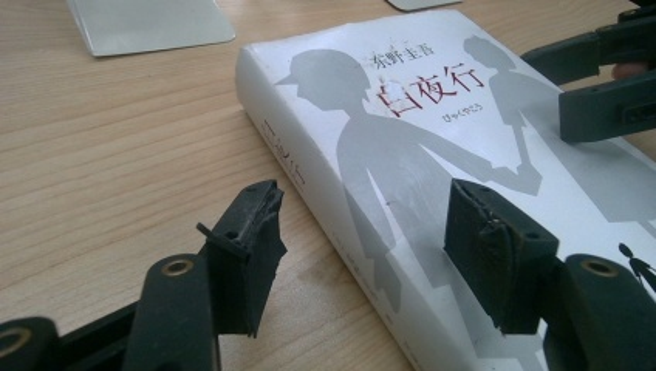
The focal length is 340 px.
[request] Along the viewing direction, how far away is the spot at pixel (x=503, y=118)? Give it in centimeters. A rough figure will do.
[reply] Its depth is about 16 cm.
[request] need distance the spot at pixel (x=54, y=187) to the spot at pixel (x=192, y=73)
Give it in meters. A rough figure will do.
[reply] Estimated: 0.09 m.
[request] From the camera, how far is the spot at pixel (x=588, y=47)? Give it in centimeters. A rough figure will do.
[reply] Roughly 19 cm.
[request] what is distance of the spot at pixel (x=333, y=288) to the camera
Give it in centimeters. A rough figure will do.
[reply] Roughly 14 cm from the viewpoint.
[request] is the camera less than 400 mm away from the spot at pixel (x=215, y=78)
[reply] yes
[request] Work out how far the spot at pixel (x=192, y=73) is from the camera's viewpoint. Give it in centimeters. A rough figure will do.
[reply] Around 19 cm.
